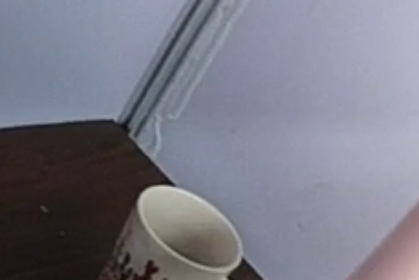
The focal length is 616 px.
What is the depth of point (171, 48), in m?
0.81
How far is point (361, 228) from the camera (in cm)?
71.4
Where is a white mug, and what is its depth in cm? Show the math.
Pixel: (161, 269)
Edge pixels: (101, 271), (239, 239)
Size in the image = √((239 − 101)² + (271 − 239)²) = 142 px
Physical size ≈ 11.3 cm
Depth = focal length × physical size / size in the image = 616 × 11.3 / 142 = 49.0 cm
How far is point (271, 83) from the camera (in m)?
0.76
